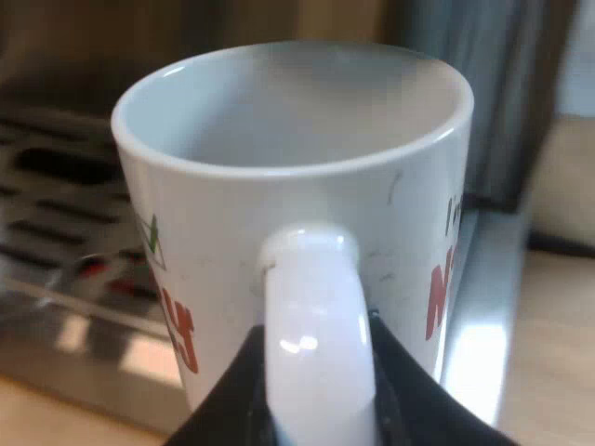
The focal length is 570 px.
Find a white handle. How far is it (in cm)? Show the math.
Location: (321, 387)
Opposite edges: (265, 339), (369, 334)
Size in pixels = √((369 − 265)² + (339 − 334)²) = 104 px
Actual size ≈ 1.6 cm
Depth = focal length × actual size / size in pixels = 570 × 1.6 / 104 = 8.8 cm
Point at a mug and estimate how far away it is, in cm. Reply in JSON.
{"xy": [296, 237], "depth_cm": 10.1}
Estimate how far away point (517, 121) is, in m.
0.23
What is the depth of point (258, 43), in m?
0.25
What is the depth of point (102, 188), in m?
0.27
